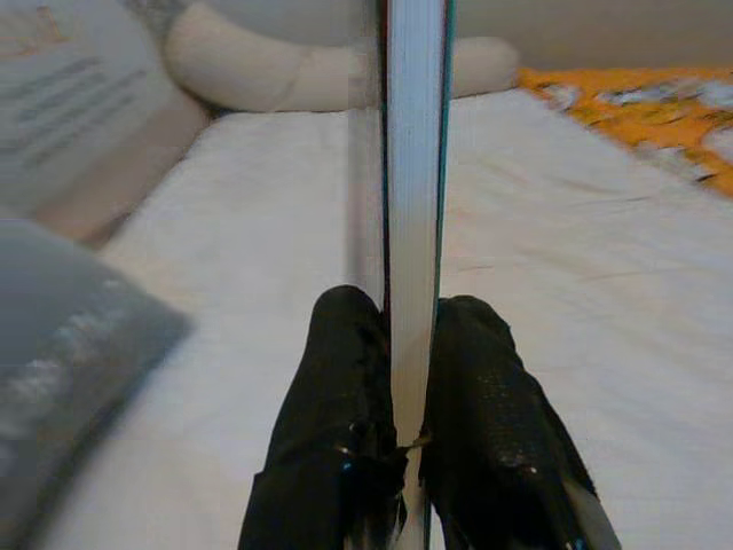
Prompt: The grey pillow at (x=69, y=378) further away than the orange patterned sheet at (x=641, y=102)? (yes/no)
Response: no

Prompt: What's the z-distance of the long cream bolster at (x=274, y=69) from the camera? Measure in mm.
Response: Depth: 944 mm.

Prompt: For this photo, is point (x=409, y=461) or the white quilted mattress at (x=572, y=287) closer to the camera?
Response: Point (x=409, y=461), I think.

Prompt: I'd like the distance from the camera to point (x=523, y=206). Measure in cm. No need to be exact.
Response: 57 cm, roughly.

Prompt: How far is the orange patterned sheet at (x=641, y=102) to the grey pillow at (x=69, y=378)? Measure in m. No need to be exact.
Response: Straight line: 0.98 m.

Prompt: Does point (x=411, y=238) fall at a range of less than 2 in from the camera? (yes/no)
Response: no

